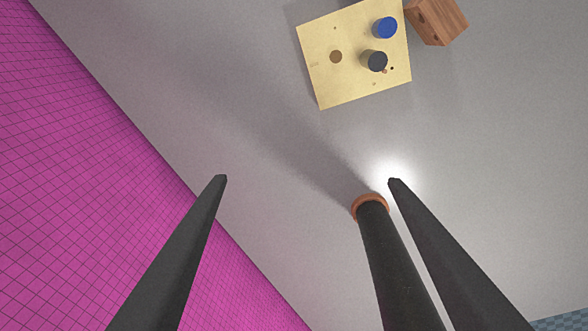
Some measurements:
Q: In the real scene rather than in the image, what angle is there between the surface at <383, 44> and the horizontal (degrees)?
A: Around 0 deg
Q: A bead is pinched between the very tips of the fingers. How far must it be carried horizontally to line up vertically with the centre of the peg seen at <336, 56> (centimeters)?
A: Around 7.1 cm
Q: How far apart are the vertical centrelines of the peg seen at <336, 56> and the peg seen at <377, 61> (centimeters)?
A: Around 5.8 cm
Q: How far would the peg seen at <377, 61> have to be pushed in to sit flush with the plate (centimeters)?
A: Around 6.6 cm
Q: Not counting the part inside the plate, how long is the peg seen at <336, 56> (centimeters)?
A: Around 0.8 cm
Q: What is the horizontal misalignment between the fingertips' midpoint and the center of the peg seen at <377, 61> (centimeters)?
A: Around 12.1 cm
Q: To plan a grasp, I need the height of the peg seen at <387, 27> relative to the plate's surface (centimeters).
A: Around 3.9 cm
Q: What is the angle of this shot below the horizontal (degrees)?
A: Around 63 deg
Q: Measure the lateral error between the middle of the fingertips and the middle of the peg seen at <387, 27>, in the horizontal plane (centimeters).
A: Around 15.5 cm
